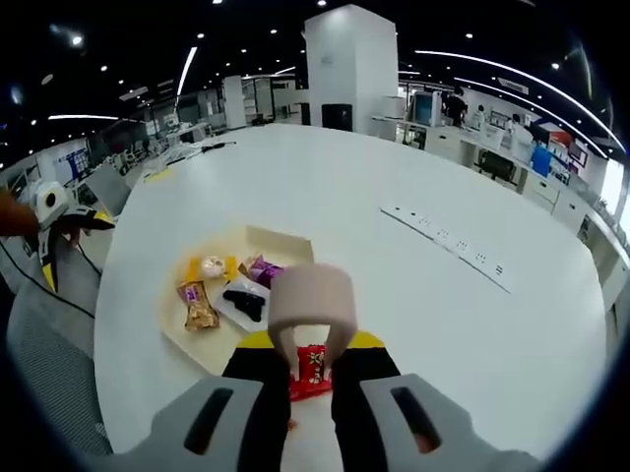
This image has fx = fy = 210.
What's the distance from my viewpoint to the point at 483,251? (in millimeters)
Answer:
282 millimeters.
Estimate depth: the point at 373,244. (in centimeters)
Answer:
The depth is 31.7 centimeters.
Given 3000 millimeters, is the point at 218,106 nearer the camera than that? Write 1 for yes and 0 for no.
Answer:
0
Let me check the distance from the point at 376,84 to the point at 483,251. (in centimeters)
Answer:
Estimated: 307.8 centimeters.
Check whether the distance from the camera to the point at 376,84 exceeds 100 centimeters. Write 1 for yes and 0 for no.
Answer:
1
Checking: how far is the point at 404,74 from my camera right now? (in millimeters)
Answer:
4865 millimeters.
